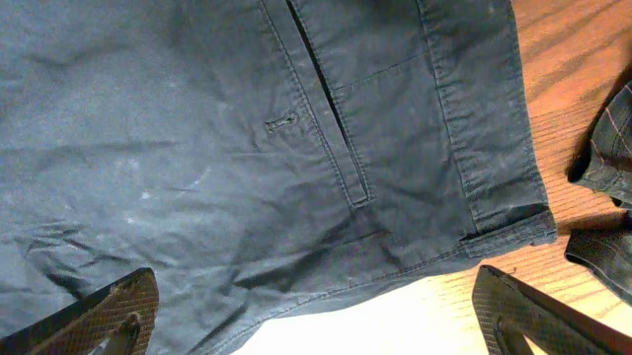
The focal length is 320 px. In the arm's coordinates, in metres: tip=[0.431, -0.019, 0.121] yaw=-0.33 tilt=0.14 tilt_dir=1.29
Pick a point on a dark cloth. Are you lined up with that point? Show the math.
Dark cloth: at (267, 147)
Spot straight below the gripper: (315, 172)
Error right in the picture ≈ -0.032 m
Error up in the picture ≈ 0.017 m
Picture right, in the arm's axes = (cos(yaw), sin(yaw)) = (cos(-0.33), sin(-0.33)) = (0.946, -0.324)
Picture up, in the arm's axes = (-sin(yaw), cos(yaw)) = (0.324, 0.946)
Move = error right × picture right + error up × picture up = -0.032 × (0.946, -0.324) + 0.017 × (0.324, 0.946) = (-0.025, 0.026) m
Goal = tip + move = (0.431, -0.019) + (-0.025, 0.026) = (0.406, 0.007) m
Length of the move = √((-0.025)² + 0.026²) = 0.036 m
Lined up (within 0.02 m)? 0.036 ≥ 0.02, so no
